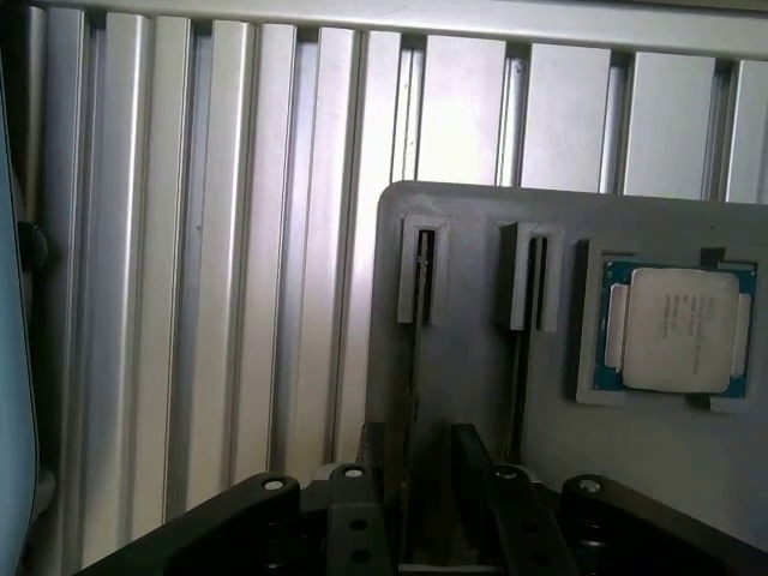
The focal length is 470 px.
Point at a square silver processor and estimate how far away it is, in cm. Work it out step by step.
Position in the image: (684, 311)
Edge pixels: (674, 391), (686, 269)
Apparent span = √((686 − 674)² + (391 − 269)²) = 123 px
Real span ≈ 4.2 cm
Depth = focal length × real span / apparent span = 470 × 4.2 / 123 = 16.0 cm
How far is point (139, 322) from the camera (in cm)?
18.4
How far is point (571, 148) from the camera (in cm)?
17.9
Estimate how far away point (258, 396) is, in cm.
18.5
